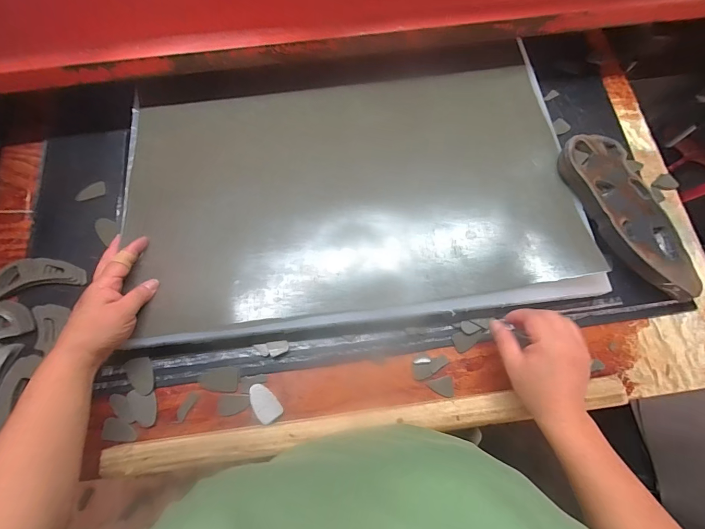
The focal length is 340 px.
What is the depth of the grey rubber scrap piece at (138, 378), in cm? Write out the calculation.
Endpoints: (142, 357), (142, 395)
True span ~ 4.6 cm
Span in pixels = 395 - 357 = 38 px
Distance = focal length * true span / span in pixels = 340 * 4.6 / 38 = 41.2 cm
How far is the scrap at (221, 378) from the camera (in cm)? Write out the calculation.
Endpoints: (198, 379), (239, 379)
True span ~ 5.0 cm
Span in pixels = 239 - 198 = 41 px
Distance = focal length * true span / span in pixels = 340 * 5.0 / 41 = 41.5 cm
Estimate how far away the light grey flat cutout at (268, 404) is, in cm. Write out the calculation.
Endpoints: (251, 385), (275, 421)
True span ~ 5.1 cm
Span in pixels = sqrt((275 - 251)**2 + (421 - 385)**2) = 43 px
Distance = focal length * true span / span in pixels = 340 * 5.1 / 43 = 40.3 cm
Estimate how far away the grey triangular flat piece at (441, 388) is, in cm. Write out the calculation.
Endpoints: (425, 383), (453, 383)
True span ~ 3.4 cm
Span in pixels = 453 - 425 = 28 px
Distance = focal length * true span / span in pixels = 340 * 3.4 / 28 = 41.3 cm
